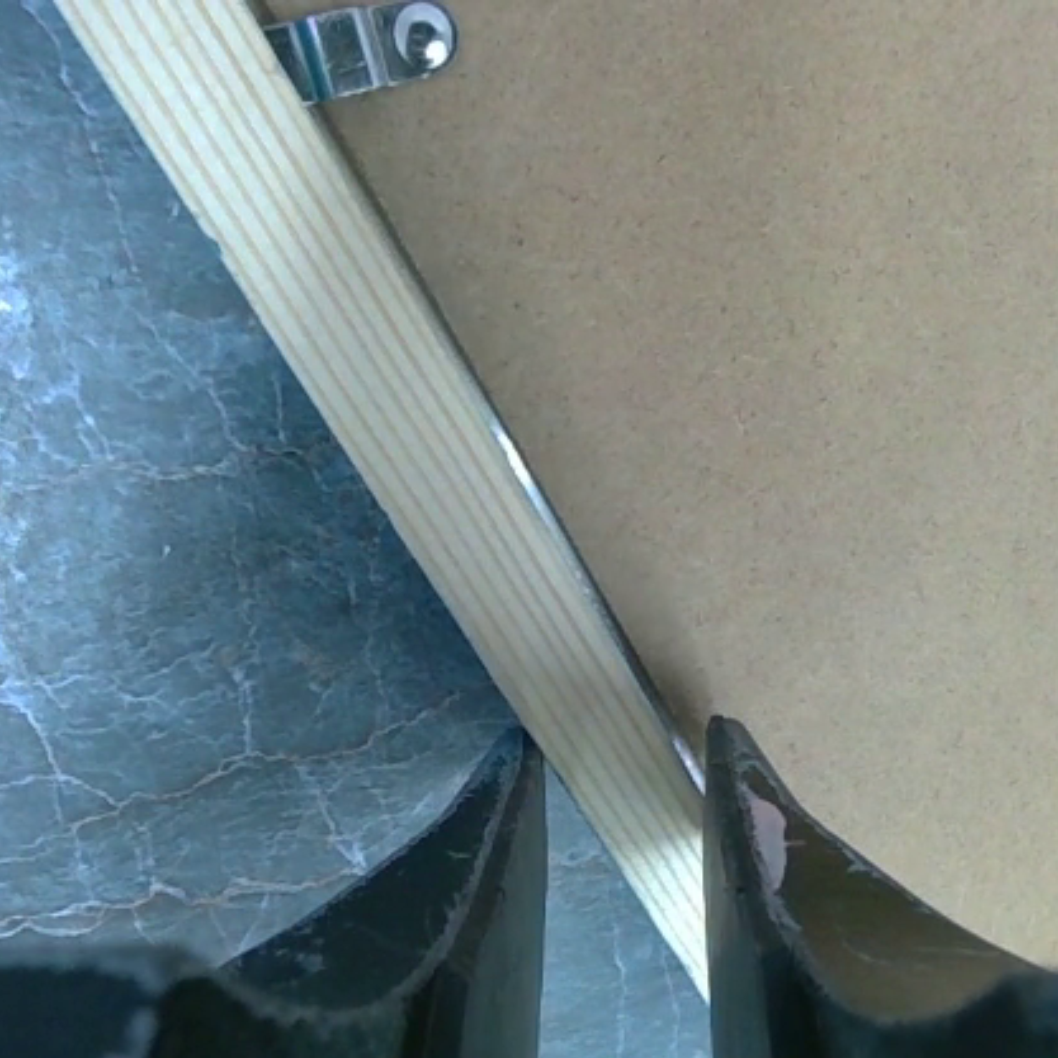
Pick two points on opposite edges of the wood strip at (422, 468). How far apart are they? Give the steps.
True size ≈ 1.7 cm
Edge pixels: (378, 497), (499, 419)
Size in pixels = √((499 − 378)² + (497 − 419)²) = 144 px
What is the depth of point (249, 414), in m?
0.13
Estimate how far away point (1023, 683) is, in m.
0.17
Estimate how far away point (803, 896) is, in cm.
8.7
